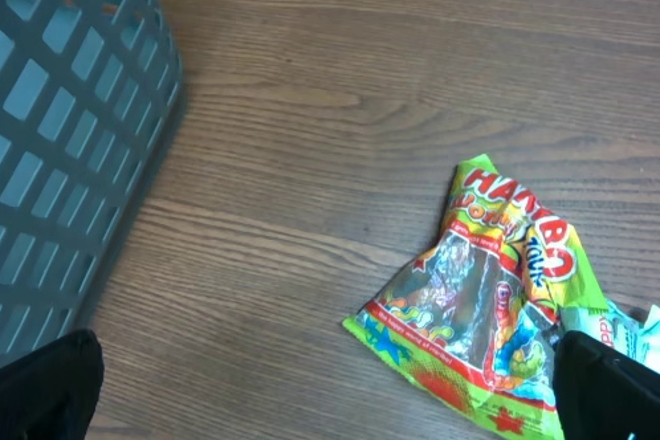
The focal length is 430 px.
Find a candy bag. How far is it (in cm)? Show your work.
Location: (457, 322)
Opposite edges: (439, 397), (567, 224)
Span in the image = sqrt((567 - 439)**2 + (397 - 224)**2) = 215 px
Real span ~ 13.5 cm
Depth = focal length * real span / span in the image = 430 * 13.5 / 215 = 27.0 cm
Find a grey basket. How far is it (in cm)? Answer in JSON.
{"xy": [39, 68], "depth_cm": 19.7}
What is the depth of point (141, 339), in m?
0.317
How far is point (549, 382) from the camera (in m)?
0.079
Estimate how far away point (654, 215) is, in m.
0.309
